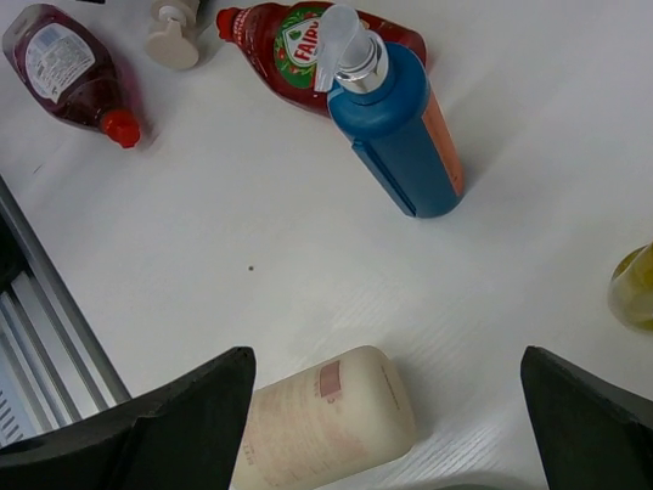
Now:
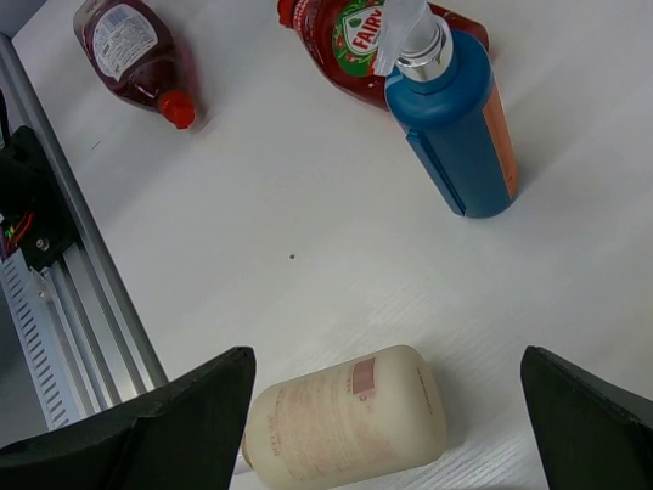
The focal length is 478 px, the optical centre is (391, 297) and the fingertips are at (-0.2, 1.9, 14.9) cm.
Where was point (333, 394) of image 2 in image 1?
[302, 399]
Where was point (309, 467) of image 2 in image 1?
[284, 472]
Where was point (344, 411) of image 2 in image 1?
[314, 415]
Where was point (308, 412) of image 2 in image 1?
[278, 419]
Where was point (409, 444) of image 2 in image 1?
[379, 440]
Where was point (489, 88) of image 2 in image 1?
[426, 96]
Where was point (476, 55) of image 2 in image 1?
[411, 65]
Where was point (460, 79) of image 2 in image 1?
[398, 89]
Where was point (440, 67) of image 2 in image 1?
[378, 79]
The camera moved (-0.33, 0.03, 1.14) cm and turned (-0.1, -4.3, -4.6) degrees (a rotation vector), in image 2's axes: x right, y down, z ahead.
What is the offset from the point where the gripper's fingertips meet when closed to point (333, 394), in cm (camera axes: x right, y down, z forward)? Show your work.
Same point in image 1: (302, 399)
Lens distortion: small
Corrected for the turn = (302, 399) rotated by (0.1, 4.3, 4.6) degrees = (331, 391)
Parallax in y = 391 - 394 = -3 px, too small to triangulate
Estimated depth ≈ 28.7 cm
Right of the camera = (x - centre x) * depth / focal length = (333 - 391) * 28.7 / 478 = -3.5 cm
Down from the camera = (y - centre y) * depth / focal length = (394 - 297) * 28.7 / 478 = 5.8 cm
Offset = (right, down, depth) - fingertips = (-3.5, 5.8, 28.7) - (-0.2, 1.9, 14.9) = (-3.3, 3.9, 13.8) cm
Between the fingers? no
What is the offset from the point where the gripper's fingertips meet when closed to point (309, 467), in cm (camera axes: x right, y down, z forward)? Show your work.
Same point in image 1: (284, 472)
Lens distortion: small
Corrected for the turn = (284, 472) rotated by (0.1, 4.3, 4.6) degrees = (308, 461)
Parallax in y = 461 - 467 = -6 px, too small to triangulate
Estimated depth ≈ 28.7 cm
Right of the camera = (x - centre x) * depth / focal length = (309 - 391) * 28.7 / 478 = -4.9 cm
Down from the camera = (y - centre y) * depth / focal length = (467 - 297) * 28.7 / 478 = 10.2 cm
Offset = (right, down, depth) - fingertips = (-4.9, 10.2, 28.7) - (-0.2, 1.9, 14.9) = (-4.7, 8.3, 13.8) cm
Between the fingers? no
